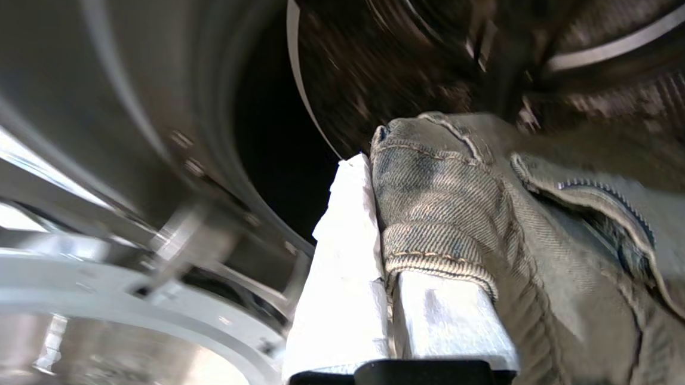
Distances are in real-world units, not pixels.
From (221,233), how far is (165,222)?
47 millimetres

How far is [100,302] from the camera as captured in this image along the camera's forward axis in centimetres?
31.3

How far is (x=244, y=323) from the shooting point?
0.362m

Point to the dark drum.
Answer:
(439,44)

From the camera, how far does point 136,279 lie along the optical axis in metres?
0.305

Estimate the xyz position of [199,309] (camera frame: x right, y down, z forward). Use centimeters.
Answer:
(-12.4, 10.2, 33.8)

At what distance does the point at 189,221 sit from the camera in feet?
1.037

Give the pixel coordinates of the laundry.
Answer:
(439, 198)

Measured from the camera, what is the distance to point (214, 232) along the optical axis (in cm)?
33.6

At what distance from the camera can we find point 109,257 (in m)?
0.298

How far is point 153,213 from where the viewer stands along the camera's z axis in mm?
305

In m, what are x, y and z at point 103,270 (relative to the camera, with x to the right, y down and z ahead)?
(-0.182, 0.059, 0.296)

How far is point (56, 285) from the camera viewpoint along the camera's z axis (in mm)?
296
